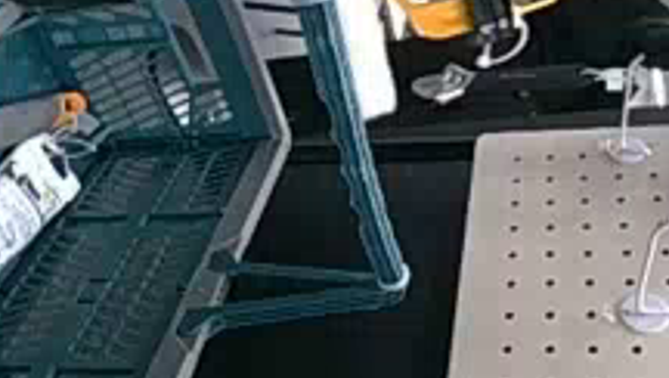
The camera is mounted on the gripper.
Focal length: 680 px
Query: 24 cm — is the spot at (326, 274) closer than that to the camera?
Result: No
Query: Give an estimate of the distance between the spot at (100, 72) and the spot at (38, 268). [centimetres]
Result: 14.8 cm
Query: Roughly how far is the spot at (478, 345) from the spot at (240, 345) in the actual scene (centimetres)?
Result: 18.1 cm
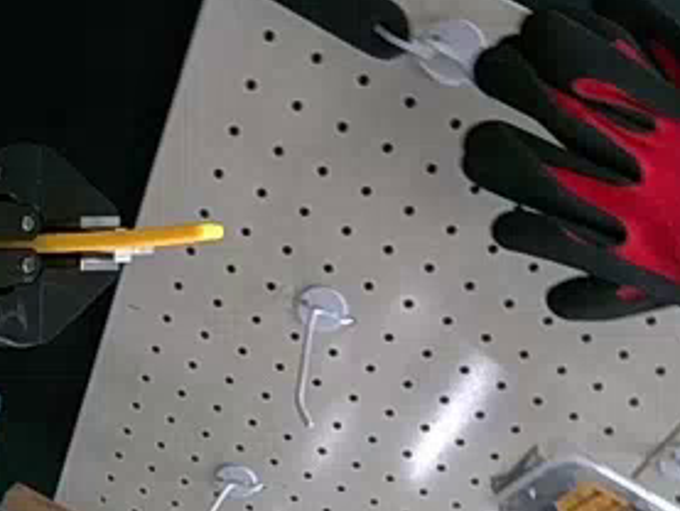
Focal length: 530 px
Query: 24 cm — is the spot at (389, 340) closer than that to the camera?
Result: No
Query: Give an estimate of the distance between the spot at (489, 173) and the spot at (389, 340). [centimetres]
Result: 18.6 cm
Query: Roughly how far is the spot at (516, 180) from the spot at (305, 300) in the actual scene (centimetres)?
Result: 18.9 cm
